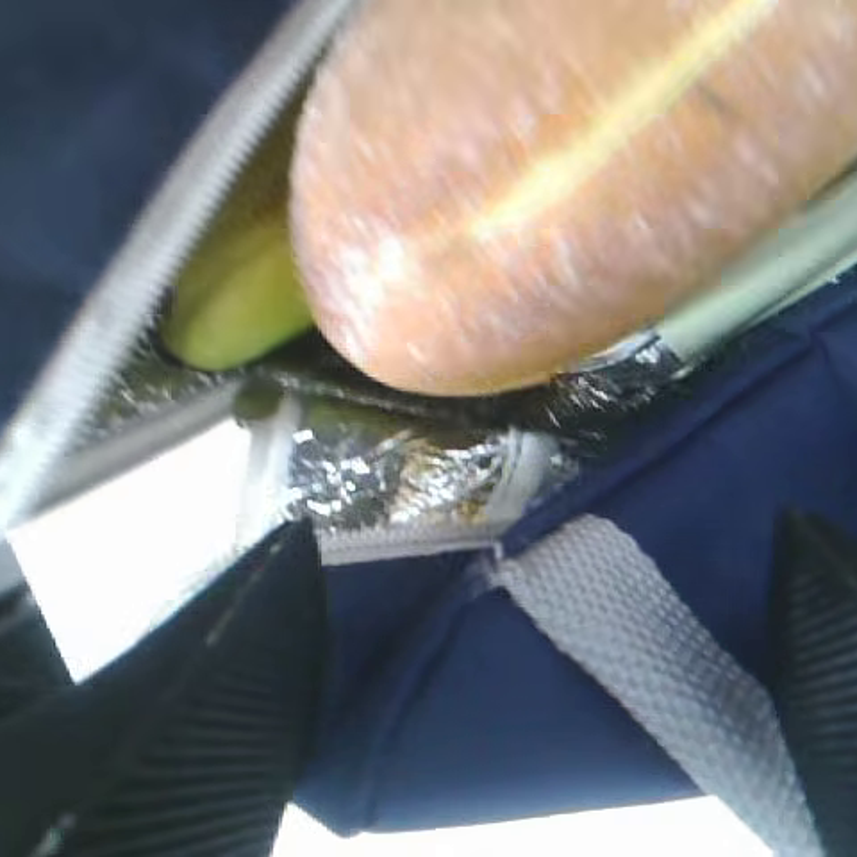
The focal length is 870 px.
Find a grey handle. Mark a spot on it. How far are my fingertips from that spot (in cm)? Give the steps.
Where the fingertips would meet: at (545, 579), depth: about 12.1 cm
Grey handle: at (638, 663), depth: about 11.0 cm
Ahead = object depth - fingertip depth = 11.0 - 12.1 = -1.1 cm
Right of the fingertips: about 1.2 cm
Down from the fingertips: about 0.8 cm
Straight-line distance = sqrt(ahead^2 + right^2 + down^2) = sqrt((-1.1)^2 + 1.2^2 + 0.8^2) = 1.8 cm
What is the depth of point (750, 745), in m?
0.110
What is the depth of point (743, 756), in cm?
10.9
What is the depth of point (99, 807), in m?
0.061
